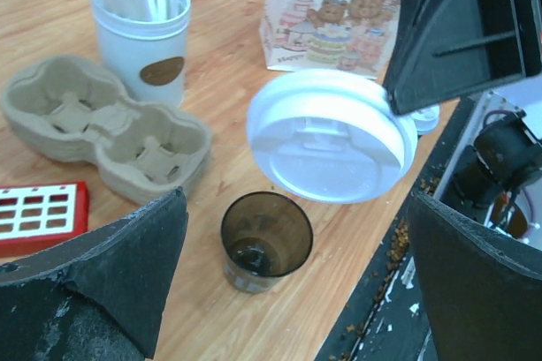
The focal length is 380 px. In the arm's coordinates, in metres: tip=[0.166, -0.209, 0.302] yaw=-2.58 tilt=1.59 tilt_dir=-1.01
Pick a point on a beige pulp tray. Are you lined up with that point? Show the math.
Beige pulp tray: at (73, 116)
Where the gripper would land, going straight down: (222, 359)
Offset right in the picture ≈ -0.204 m
Offset up in the picture ≈ 0.228 m
Picture right, in the arm's axes = (cos(yaw), sin(yaw)) = (cos(-2.58), sin(-2.58)) = (-0.846, -0.533)
Picture up, in the arm's axes = (-sin(yaw), cos(yaw)) = (0.533, -0.846)
Move = offset right · picture right + offset up · picture up = -0.204 · (-0.846, -0.533) + 0.228 · (0.533, -0.846) = (0.294, -0.084) m
Target = tip + move = (0.166, -0.209) + (0.294, -0.084) = (0.460, -0.293) m
Length of the move = √(0.294² + (-0.084)²) = 0.306 m
Lined up (within 0.02 m)? 0.306 ≥ 0.02, so no
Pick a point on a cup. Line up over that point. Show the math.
Cup: at (141, 45)
Where the gripper would land, going straight down: (222, 359)
Offset right in the picture ≈ -0.139 m
Offset up in the picture ≈ 0.279 m
Picture right, in the arm's axes = (cos(yaw), sin(yaw)) = (cos(-2.58), sin(-2.58)) = (-0.846, -0.533)
Picture up, in the arm's axes = (-sin(yaw), cos(yaw)) = (0.533, -0.846)
Move = offset right · picture right + offset up · picture up = -0.139 · (-0.846, -0.533) + 0.279 · (0.533, -0.846) = (0.266, -0.162) m
Target = tip + move = (0.166, -0.209) + (0.266, -0.162) = (0.432, -0.371) m
Length of the move = √(0.266² + (-0.162)²) = 0.311 m
Already lined up (within 0.02 m)? 0.311 ≥ 0.02, so no
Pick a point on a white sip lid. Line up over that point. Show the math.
White sip lid: at (331, 142)
Where the gripper would land, going straight down: (222, 359)
Offset right in the picture ≈ 0.018 m
Offset up in the picture ≈ 0.037 m
Picture right, in the arm's axes = (cos(yaw), sin(yaw)) = (cos(-2.58), sin(-2.58)) = (-0.846, -0.533)
Picture up, in the arm's axes = (-sin(yaw), cos(yaw)) = (0.533, -0.846)
Move = offset right · picture right + offset up · picture up = 0.018 · (-0.846, -0.533) + 0.037 · (0.533, -0.846) = (0.004, -0.041) m
Target = tip + move = (0.166, -0.209) + (0.004, -0.041) = (0.170, -0.250) m
Length of the move = √(0.004² + (-0.041)²) = 0.041 m
Already lined up (within 0.02 m)? 0.041 ≥ 0.02, so no
